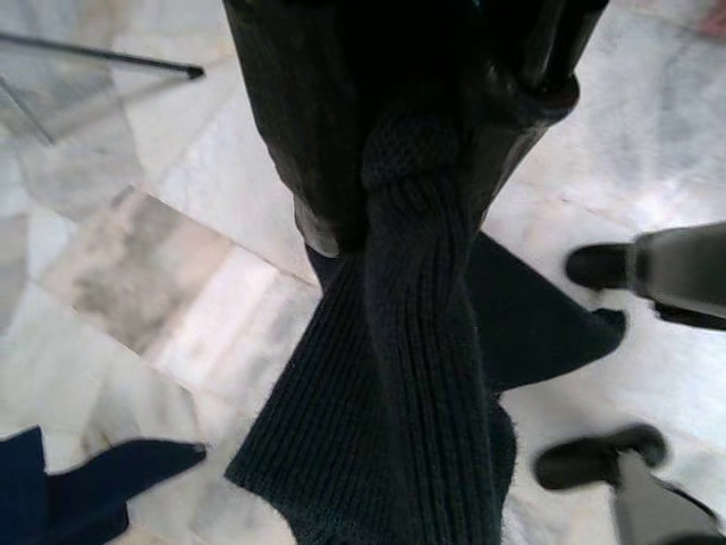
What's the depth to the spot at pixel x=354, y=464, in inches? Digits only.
2.8
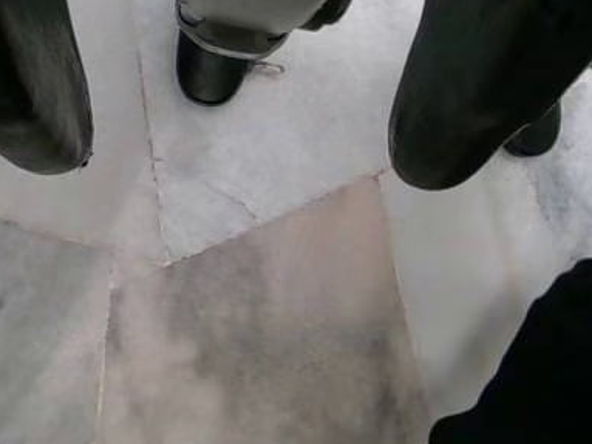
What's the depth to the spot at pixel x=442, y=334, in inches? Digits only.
26.4
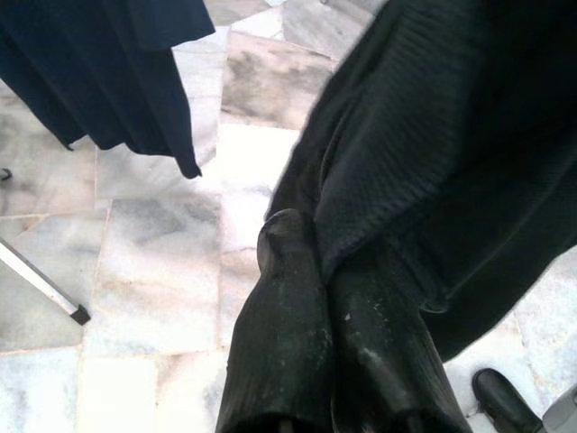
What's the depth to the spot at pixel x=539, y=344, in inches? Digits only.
27.1
